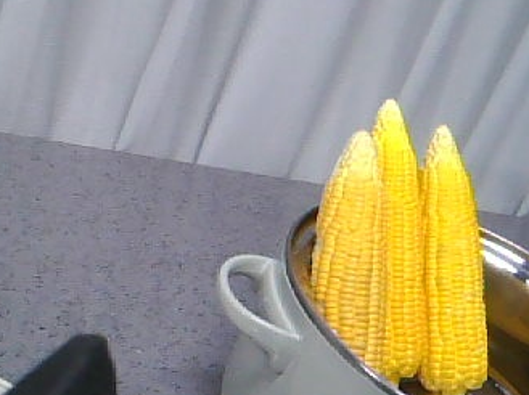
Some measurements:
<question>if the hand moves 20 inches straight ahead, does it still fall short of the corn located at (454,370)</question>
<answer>No</answer>
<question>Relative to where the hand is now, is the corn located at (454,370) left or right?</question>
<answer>Pretty sure it's right.</answer>
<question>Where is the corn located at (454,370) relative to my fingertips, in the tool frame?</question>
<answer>Move the gripper 3.1 inches right, 8.6 inches down and 12.3 inches forward.</answer>
